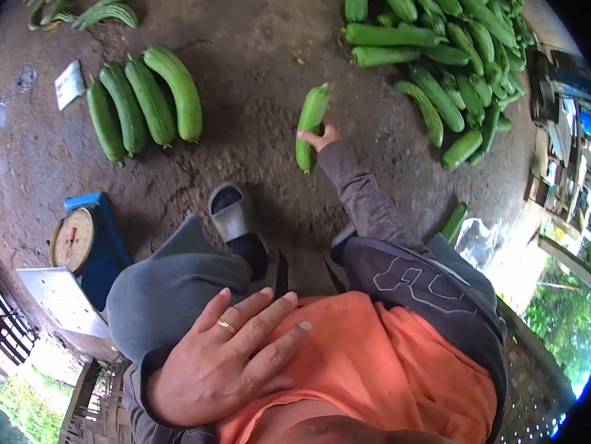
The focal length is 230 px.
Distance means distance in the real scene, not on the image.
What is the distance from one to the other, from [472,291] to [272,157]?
1.590 ft

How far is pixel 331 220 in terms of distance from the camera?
65.2cm

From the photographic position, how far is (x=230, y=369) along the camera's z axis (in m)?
0.13

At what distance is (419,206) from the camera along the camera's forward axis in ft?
2.31

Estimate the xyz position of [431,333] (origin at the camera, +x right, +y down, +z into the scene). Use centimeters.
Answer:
(13.3, 10.6, 17.1)

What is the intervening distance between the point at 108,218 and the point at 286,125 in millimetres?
545

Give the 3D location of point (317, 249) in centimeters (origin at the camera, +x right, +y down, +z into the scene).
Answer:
(6.8, 8.2, 68.1)

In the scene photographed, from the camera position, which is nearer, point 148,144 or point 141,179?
point 148,144

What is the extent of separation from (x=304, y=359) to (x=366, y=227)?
10.09 inches

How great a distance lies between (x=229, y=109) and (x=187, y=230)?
290 mm

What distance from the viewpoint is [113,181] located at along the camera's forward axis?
44.3 centimetres

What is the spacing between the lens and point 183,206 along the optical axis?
53.1 centimetres

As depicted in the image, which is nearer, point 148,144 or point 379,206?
point 379,206

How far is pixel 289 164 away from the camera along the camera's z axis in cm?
54.4

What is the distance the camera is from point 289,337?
0.508 feet

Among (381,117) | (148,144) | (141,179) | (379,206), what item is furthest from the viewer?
(381,117)

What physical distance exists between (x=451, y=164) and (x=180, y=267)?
776mm

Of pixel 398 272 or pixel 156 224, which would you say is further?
pixel 156 224

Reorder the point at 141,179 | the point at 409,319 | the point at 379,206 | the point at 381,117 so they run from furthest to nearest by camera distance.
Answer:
the point at 381,117 > the point at 141,179 > the point at 379,206 > the point at 409,319

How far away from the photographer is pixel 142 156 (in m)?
0.43

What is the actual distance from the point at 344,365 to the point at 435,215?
0.78 meters

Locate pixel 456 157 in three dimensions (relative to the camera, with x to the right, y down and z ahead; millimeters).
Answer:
(533, -209, 586)

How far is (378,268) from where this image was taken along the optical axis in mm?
336
